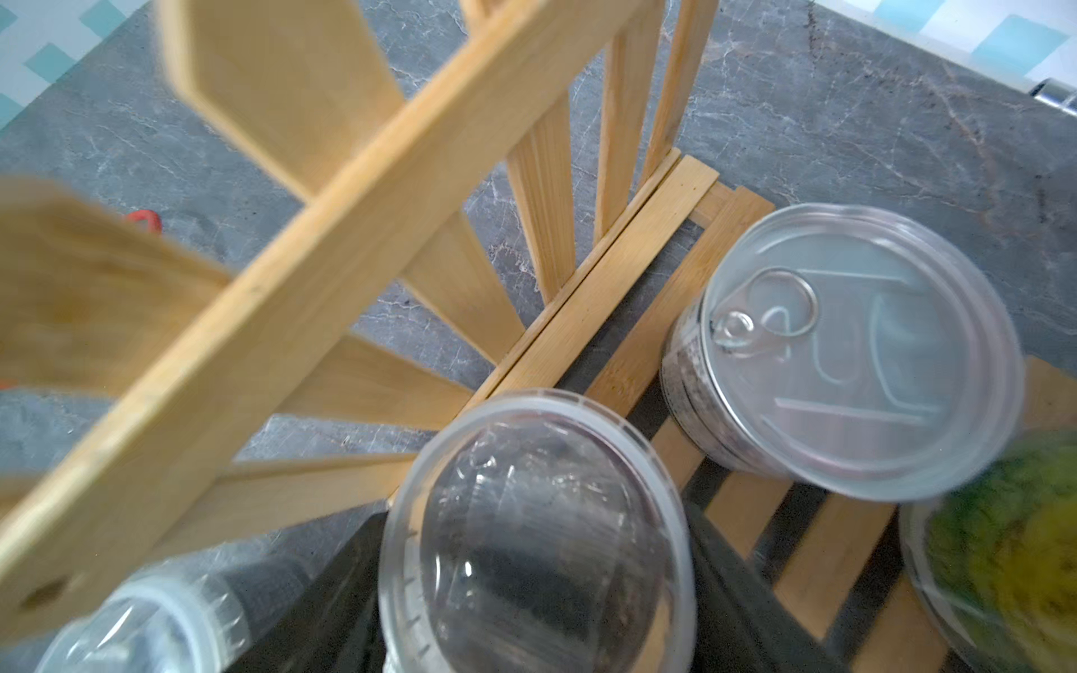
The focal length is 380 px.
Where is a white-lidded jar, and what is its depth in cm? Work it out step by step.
Position in the image: (843, 365)
Opposite edges: (819, 484), (881, 209)
Span in the image = √((881 − 819)² + (484 − 209)²) = 282 px
True span ≈ 7.5 cm
Depth = focal length × true span ÷ span in the image = 380 × 7.5 ÷ 282 = 10.1 cm
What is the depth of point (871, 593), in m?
0.141
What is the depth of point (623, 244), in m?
0.186
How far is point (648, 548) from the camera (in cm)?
7.9
